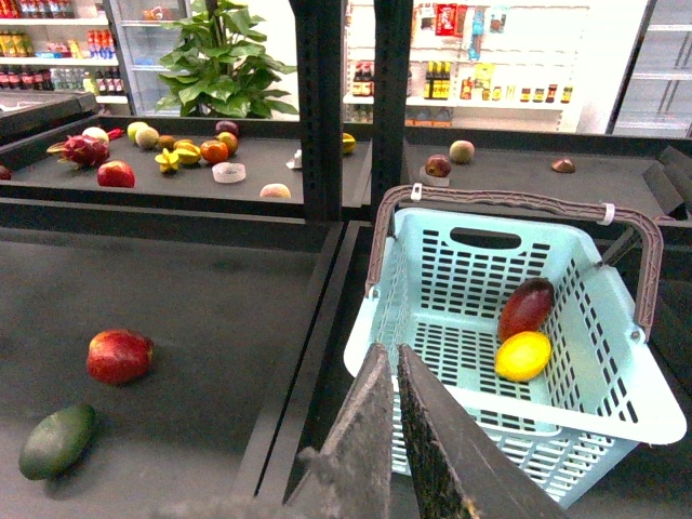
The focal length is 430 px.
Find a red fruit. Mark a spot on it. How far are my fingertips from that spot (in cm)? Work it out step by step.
Where the fingertips would meet: pixel (383, 355), depth ≈ 10.2 cm
Red fruit: pixel (119, 356), depth ≈ 59.8 cm
Ahead = object depth - fingertip depth = 59.8 - 10.2 = 49.6 cm
Right of the fingertips ≈ -32.5 cm
Down from the fingertips ≈ 10.6 cm
Straight-line distance = √(ahead² + right² + down²) = √(49.6² + (-32.5)² + 10.6²) = 60.2 cm
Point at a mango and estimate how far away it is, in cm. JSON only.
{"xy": [527, 307], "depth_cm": 64.0}
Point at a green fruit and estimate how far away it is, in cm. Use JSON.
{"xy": [55, 441], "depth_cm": 49.8}
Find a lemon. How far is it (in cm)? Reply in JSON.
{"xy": [524, 356], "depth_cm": 59.5}
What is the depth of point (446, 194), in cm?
46.1
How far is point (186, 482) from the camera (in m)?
0.49
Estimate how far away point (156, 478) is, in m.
0.50
